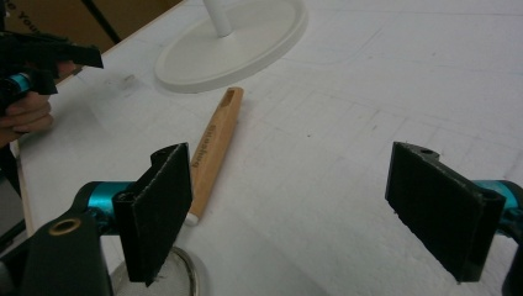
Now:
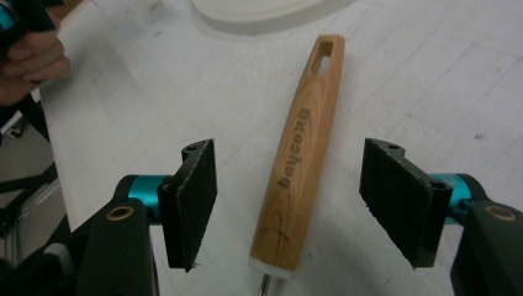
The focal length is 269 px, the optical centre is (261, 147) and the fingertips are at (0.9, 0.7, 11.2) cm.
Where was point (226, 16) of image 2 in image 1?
[177, 81]
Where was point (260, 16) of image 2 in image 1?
[199, 81]
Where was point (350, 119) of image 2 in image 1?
[246, 135]
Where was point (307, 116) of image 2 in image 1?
[214, 129]
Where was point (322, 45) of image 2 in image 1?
[229, 92]
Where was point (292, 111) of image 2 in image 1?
[206, 127]
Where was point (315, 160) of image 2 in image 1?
[216, 153]
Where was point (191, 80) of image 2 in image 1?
[148, 123]
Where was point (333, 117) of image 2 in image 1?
[232, 132]
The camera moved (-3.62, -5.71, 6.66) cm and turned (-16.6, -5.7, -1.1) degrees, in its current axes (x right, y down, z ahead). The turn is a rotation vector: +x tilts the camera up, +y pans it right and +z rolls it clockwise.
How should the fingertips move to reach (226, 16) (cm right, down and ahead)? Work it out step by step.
In image 1: (177, 81)
Lens distortion: small
With the camera's turn undone = (177, 81) rotated by (16.6, 5.7, 1.1) degrees = (199, -9)
Disparity in x = 199 - 226 = -27 px
Pixels from centre = 199 - 261 = -62 px
Depth = (focal length × move right - pixels from centre × move ahead) / disparity = (269 × (-3.62) - (-62) × 6.66) / (-27) = (-973.78 - (-412.92)) / (-27) = -560.86 / (-27) = 20.8 cm
Right of the camera = (x - centre x) × depth / focal length = (226 - 261) × 20.8 / 269 = -2.7 cm
Down from the camera = (y - centre y) × depth / focal length = (16 - 147) × 20.8 / 269 = -10.1 cm
Offset = (right, down, depth) - fingertips = (-2.7, -10.1, 20.8) - (0.9, 0.7, 11.2) = (-3.6, -10.8, 9.6) cm
Between the fingers? no
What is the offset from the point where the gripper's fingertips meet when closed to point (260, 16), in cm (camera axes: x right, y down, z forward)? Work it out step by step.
In image 1: (199, 81)
Lens distortion: small
With the camera's turn undone = (199, 81) rotated by (16.6, 5.7, 1.1) degrees = (223, -10)
Disparity in x = 223 - 260 = -37 px
Pixels from centre = 223 - 261 = -38 px
Depth = (focal length × move right - pixels from centre × move ahead) / disparity = (269 × (-3.62) - (-38) × 6.66) / (-37) = (-973.78 - (-253.08)) / (-37) = -720.7 / (-37) = 19.5 cm
Right of the camera = (x - centre x) × depth / focal length = (260 - 261) × 19.5 / 269 = -0.1 cm
Down from the camera = (y - centre y) × depth / focal length = (16 - 147) × 19.5 / 269 = -9.5 cm
Offset = (right, down, depth) - fingertips = (-0.1, -9.5, 19.5) - (0.9, 0.7, 11.2) = (-1.0, -10.2, 8.3) cm
Between the fingers? no
